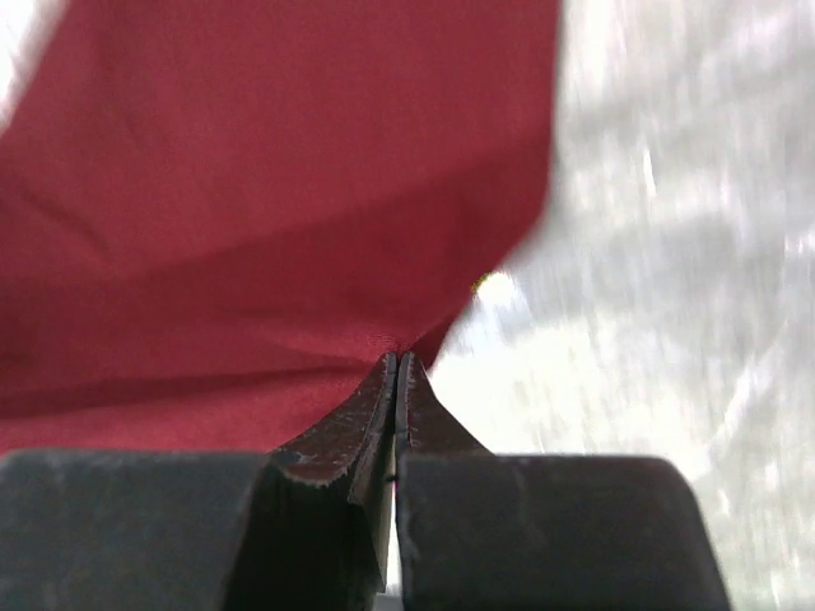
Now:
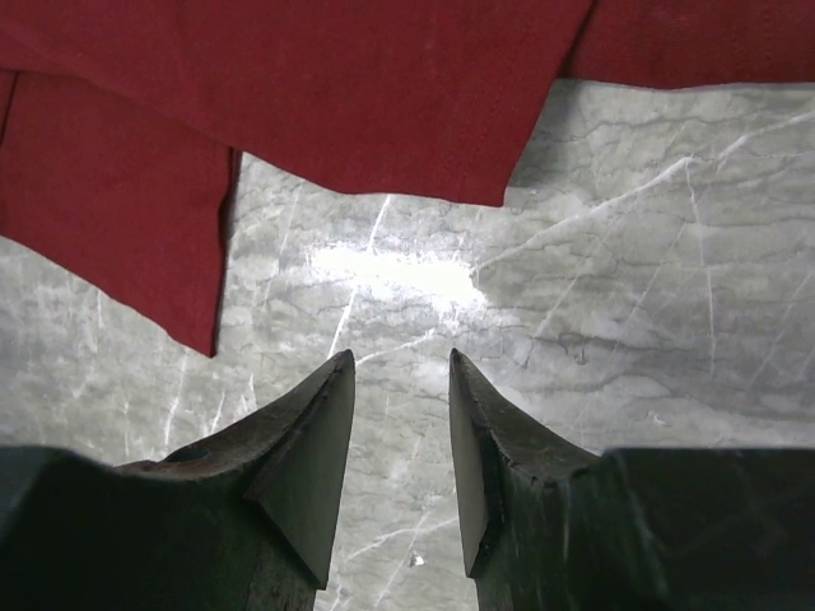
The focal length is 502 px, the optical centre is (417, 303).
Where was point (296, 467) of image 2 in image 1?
on the gripper
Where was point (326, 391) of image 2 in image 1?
on the gripper
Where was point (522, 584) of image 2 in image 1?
on the gripper
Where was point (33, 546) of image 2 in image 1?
on the gripper
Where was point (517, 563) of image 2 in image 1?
on the gripper
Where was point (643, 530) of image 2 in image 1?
on the gripper
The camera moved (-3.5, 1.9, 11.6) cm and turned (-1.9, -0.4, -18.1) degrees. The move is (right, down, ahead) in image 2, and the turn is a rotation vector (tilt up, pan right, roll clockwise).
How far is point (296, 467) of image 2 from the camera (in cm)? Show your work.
Match in image 1: it moves with the camera, so can't triangulate
Depth: about 8.3 cm
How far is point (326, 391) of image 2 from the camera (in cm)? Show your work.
Match in image 1: it moves with the camera, so can't triangulate
Depth: about 11.1 cm
